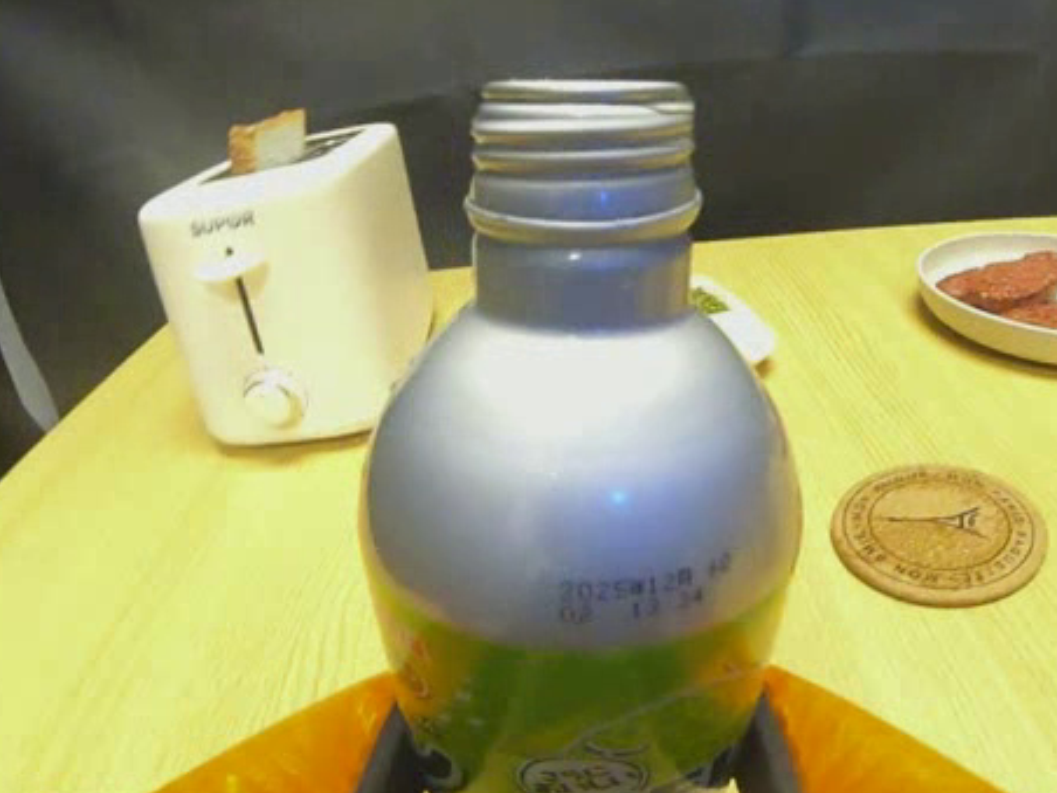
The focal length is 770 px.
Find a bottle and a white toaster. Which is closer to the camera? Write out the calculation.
Bottle: at (578, 504), depth ~ 8.3 cm
White toaster: at (281, 281), depth ~ 34.5 cm
Comparison: 8.3 < 34.5
Answer: bottle
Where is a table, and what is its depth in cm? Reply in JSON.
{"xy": [118, 623], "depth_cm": 28.1}
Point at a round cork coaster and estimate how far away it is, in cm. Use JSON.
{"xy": [941, 534], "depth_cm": 28.8}
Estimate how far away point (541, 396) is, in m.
0.086
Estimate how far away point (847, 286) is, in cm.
54.4
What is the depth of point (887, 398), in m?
0.400
